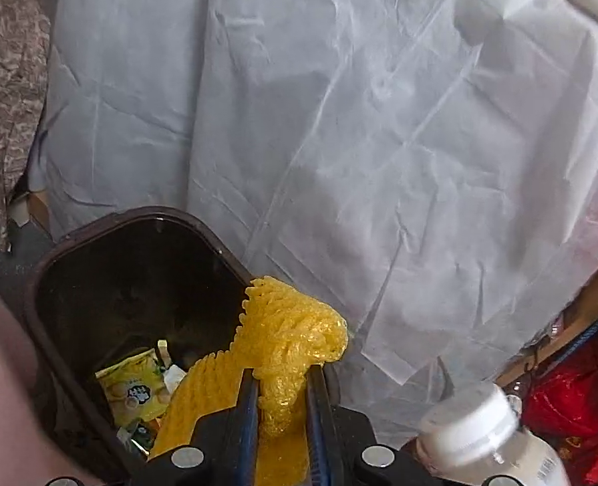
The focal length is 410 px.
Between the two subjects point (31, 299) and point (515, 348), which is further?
point (515, 348)

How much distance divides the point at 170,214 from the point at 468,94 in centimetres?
31.4

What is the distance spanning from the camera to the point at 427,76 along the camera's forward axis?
0.300m

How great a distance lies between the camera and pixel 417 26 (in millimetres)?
289

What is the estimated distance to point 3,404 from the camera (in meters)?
0.120

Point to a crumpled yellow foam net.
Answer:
[289, 341]

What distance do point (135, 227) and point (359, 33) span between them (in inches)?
11.56

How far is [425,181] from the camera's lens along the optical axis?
0.326 meters

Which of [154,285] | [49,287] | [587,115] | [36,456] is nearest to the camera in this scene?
[36,456]

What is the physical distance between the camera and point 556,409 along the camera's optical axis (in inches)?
17.73

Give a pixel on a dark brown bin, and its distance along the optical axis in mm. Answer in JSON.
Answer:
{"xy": [69, 281], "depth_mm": 377}

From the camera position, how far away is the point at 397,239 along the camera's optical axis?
0.349m

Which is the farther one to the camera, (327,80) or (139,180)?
(139,180)

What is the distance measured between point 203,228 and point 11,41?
0.588m

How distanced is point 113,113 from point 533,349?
578 mm

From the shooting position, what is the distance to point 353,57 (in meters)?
0.317

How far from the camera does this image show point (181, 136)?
1.520ft

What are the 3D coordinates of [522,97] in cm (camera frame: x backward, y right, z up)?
(-26.9, 17.2, 11.5)

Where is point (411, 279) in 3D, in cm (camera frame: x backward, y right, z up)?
(-35.3, 10.0, -3.1)

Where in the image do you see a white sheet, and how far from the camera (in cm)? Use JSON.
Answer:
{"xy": [316, 94], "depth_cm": 33.9}
